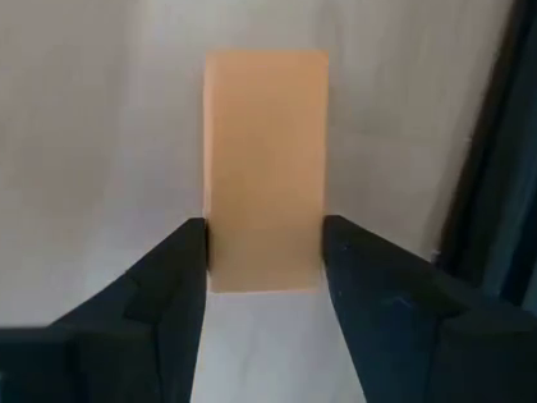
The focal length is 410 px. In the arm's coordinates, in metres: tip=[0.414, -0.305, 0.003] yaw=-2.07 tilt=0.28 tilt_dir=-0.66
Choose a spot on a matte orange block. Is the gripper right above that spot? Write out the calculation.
Matte orange block: pixel (264, 186)
Spot straight below the gripper: (265, 242)
Error right in the picture ≈ -0.002 m
Error up in the picture ≈ 0.016 m
Picture right, in the arm's axes = (cos(yaw), sin(yaw)) = (cos(-2.07), sin(-2.07)) = (-0.479, -0.878)
Picture up, in the arm's axes = (-sin(yaw), cos(yaw)) = (0.878, -0.479)
Move = error right × picture right + error up × picture up = -0.002 × (-0.479, -0.878) + 0.016 × (0.878, -0.479) = (0.015, -0.006) m
Target = tip + move = (0.414, -0.305) + (0.015, -0.006) = (0.429, -0.311) m
Length of the move = √(0.015² + (-0.006)²) = 0.016 m
Lined up (within 0.02 m)? 0.016 < 0.02, so yes
